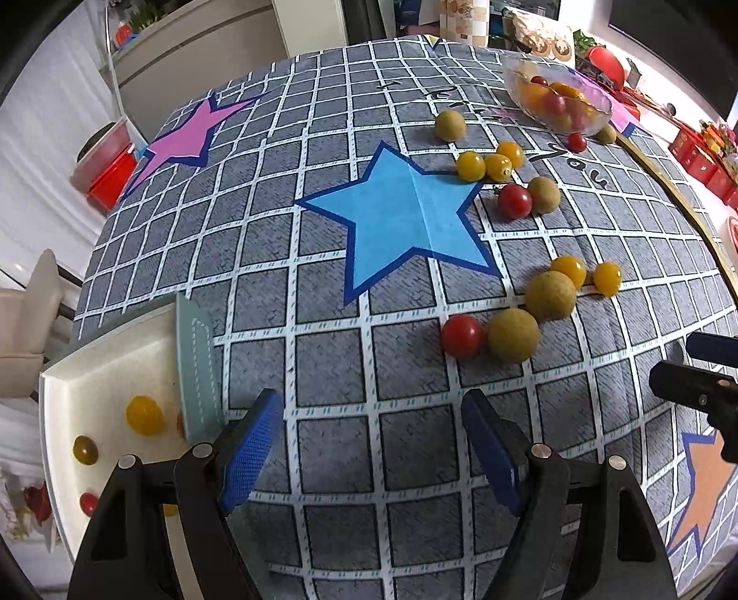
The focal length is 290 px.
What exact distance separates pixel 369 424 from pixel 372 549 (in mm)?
63

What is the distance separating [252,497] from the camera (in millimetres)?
108

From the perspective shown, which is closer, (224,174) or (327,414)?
(327,414)

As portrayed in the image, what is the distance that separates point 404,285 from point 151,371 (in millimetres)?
167

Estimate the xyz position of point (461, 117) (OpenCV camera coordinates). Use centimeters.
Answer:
(7.1, -14.2, 18.2)

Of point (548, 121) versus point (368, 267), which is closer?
point (368, 267)

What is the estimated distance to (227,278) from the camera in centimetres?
16.4

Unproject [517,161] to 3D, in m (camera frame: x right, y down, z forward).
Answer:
(0.106, -0.101, 0.169)

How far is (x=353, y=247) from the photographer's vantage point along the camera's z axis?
162 millimetres

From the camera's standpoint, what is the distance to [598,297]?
5.17 inches

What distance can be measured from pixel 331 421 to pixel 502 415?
8.0 cm

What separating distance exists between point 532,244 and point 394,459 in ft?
0.466

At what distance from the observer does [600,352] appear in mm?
118

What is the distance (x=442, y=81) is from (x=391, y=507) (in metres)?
0.385

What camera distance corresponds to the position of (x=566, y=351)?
122 mm

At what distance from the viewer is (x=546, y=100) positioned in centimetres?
17.5

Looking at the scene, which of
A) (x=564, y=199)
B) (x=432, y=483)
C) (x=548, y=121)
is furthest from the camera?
(x=548, y=121)

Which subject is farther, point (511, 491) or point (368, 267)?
point (368, 267)

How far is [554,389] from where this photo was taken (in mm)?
115

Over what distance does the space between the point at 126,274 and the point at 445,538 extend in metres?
0.295

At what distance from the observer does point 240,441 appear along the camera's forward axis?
75mm

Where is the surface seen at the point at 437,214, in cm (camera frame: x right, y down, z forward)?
(4.1, -5.2, 16.5)

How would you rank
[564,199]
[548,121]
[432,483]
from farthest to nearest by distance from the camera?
[548,121]
[564,199]
[432,483]
